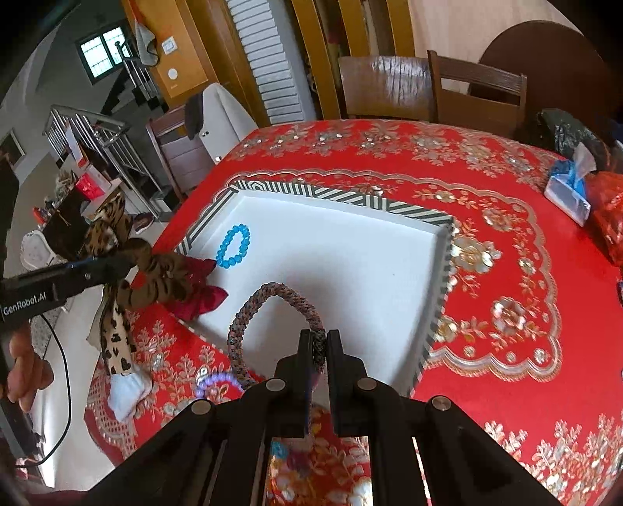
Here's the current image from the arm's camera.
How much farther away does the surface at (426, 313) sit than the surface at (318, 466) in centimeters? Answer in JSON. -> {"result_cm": 4.6}
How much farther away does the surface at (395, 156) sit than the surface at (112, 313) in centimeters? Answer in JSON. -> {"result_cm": 24.1}
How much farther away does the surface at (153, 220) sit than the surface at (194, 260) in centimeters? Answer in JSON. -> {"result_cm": 160.4}
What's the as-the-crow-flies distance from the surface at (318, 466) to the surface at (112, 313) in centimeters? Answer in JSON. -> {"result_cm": 21.1}
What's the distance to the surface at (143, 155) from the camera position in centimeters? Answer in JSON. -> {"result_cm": 156.5}
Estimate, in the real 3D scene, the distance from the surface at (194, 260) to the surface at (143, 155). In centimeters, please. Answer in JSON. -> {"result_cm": 215.3}
